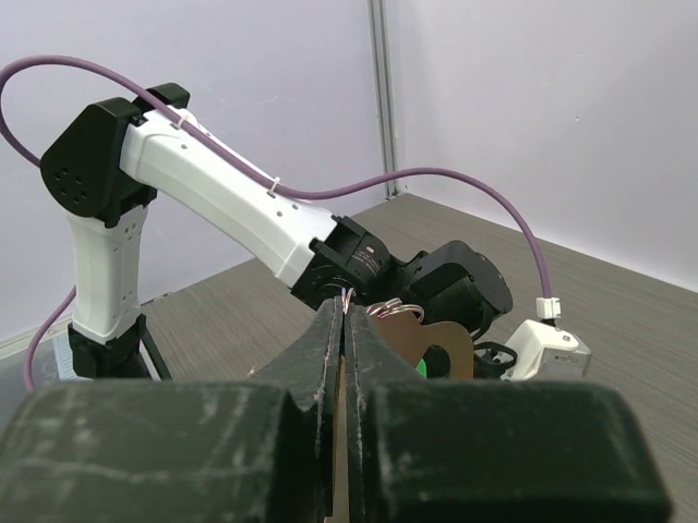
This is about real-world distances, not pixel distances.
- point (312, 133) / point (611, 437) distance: 1013 millimeters.
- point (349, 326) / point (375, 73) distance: 1028 millimeters.
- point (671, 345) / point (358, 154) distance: 769 millimeters.
